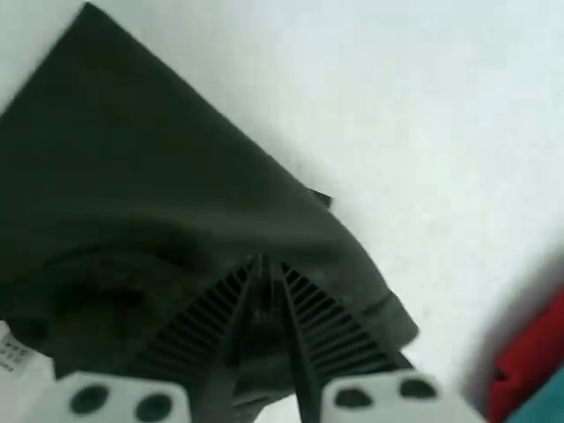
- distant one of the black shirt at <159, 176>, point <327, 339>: the black shirt at <159, 176>
